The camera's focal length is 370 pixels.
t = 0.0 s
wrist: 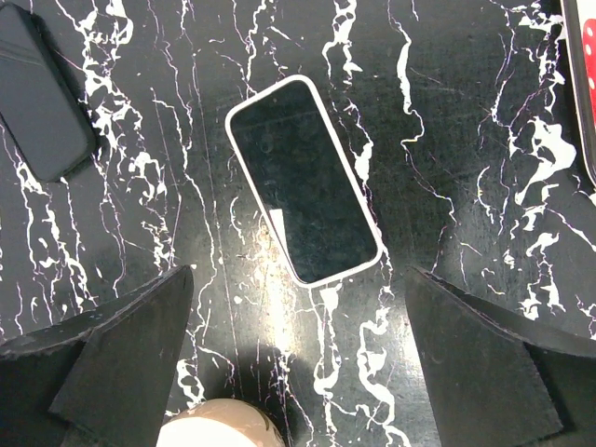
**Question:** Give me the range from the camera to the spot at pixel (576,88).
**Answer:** 233mm.

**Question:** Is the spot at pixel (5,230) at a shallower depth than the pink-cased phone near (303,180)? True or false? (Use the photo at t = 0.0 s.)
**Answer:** False.

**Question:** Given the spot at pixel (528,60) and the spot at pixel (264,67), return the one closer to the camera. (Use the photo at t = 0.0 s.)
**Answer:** The spot at pixel (528,60).

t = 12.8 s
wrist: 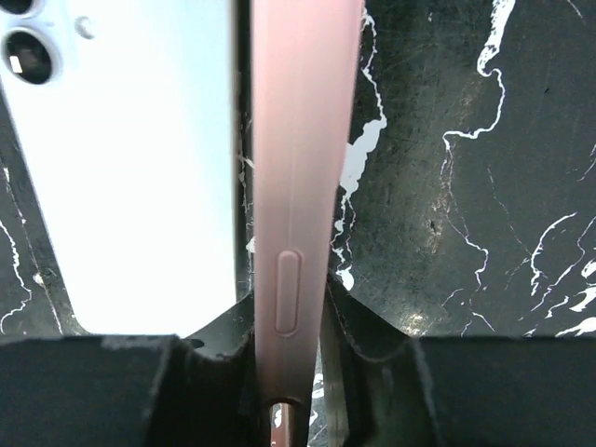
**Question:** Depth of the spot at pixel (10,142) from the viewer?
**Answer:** 126mm.

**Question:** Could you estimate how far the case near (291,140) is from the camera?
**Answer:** 45mm.

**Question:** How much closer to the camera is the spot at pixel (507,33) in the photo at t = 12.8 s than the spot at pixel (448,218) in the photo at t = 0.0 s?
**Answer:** 157mm.

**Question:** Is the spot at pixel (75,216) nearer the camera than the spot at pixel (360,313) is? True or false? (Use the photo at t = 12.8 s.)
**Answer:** False.

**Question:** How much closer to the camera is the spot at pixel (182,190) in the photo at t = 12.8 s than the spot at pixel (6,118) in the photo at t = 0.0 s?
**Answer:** 211mm.

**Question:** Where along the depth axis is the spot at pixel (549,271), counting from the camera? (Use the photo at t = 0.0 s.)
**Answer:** 252mm.

